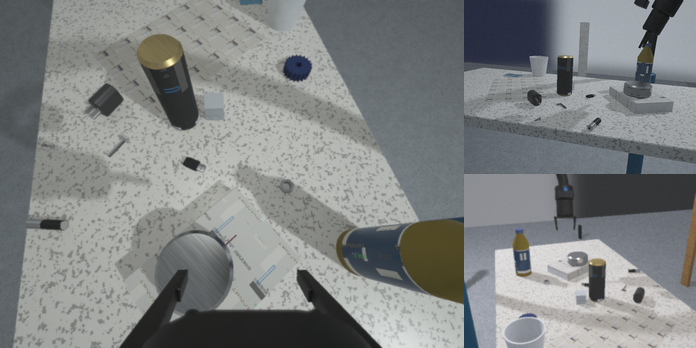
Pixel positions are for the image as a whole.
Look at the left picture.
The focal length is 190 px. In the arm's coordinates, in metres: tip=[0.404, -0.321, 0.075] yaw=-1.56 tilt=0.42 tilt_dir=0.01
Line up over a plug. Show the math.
Plug: at (194, 164)
Spot straight below the gripper: (236, 256)
Offset right in the image ≈ -0.066 m
Offset up in the image ≈ 0.133 m
Image right, in the arm's axes = (cos(yaw), sin(yaw)) = (cos(-1.56), sin(-1.56)) = (0.011, -1.000)
Image up, in the arm's axes = (-sin(yaw), cos(yaw)) = (1.000, 0.011)
Move = offset right · image right + offset up · image up = -0.066 · (0.011, -1.000) + 0.133 · (1.000, 0.011) = (0.132, 0.067) m
Target = tip + move = (0.404, -0.321) + (0.132, 0.067) = (0.536, -0.254) m
Length of the move = √(0.132² + 0.067²) = 0.148 m
Lined up before moving (within 0.02 m)? 0.148 ≥ 0.02, so no
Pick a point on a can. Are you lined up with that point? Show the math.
Can: at (201, 267)
Spot straight below the gripper: (236, 256)
Offset right in the image ≈ -0.037 m
Offset up in the image ≈ -0.009 m
Image right, in the arm's axes = (cos(yaw), sin(yaw)) = (cos(-1.56), sin(-1.56)) = (0.011, -1.000)
Image up, in the arm's axes = (-sin(yaw), cos(yaw)) = (1.000, 0.011)
Move = offset right · image right + offset up · image up = -0.037 · (0.011, -1.000) + (-0.009) · (1.000, 0.011) = (-0.009, 0.037) m
Target = tip + move = (0.404, -0.321) + (-0.009, 0.037) = (0.395, -0.284) m
Length of the move = √((-0.009)² + 0.037²) = 0.038 m
Lined up (within 0.02 m)? 0.038 ≥ 0.02, so no
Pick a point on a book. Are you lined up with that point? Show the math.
Book: at (245, 247)
Spot straight below the gripper: (236, 256)
Offset right in the image ≈ 0.013 m
Offset up in the image ≈ 0.011 m
Image right, in the arm's axes = (cos(yaw), sin(yaw)) = (cos(-1.56), sin(-1.56)) = (0.011, -1.000)
Image up, in the arm's axes = (-sin(yaw), cos(yaw)) = (1.000, 0.011)
Move = offset right · image right + offset up · image up = 0.013 · (0.011, -1.000) + 0.011 · (1.000, 0.011) = (0.011, -0.013) m
Target = tip + move = (0.404, -0.321) + (0.011, -0.013) = (0.415, -0.334) m
Length of the move = √(0.011² + (-0.013)²) = 0.017 m
Lined up (within 0.02 m)? 0.017 < 0.02, so yes
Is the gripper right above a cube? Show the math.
Cube: at (214, 106)
Spot straight below the gripper: (236, 256)
Offset right in the image ≈ -0.035 m
Offset up in the image ≈ 0.227 m
Image right, in the arm's axes = (cos(yaw), sin(yaw)) = (cos(-1.56), sin(-1.56)) = (0.011, -1.000)
Image up, in the arm's axes = (-sin(yaw), cos(yaw)) = (1.000, 0.011)
Move = offset right · image right + offset up · image up = -0.035 · (0.011, -1.000) + 0.227 · (1.000, 0.011) = (0.227, 0.037) m
Target = tip + move = (0.404, -0.321) + (0.227, 0.037) = (0.631, -0.284) m
Length of the move = √(0.227² + 0.037²) = 0.230 m
Lined up (within 0.02 m)? 0.230 ≥ 0.02, so no
